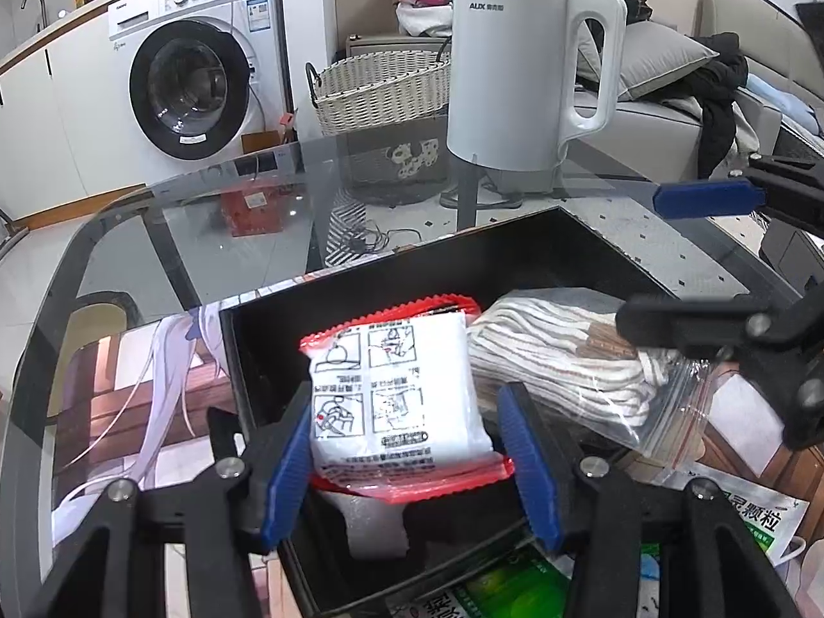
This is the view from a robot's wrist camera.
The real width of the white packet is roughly 4.6 cm.
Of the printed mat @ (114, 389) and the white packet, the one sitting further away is the printed mat.
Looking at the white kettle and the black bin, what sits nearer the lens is the black bin.
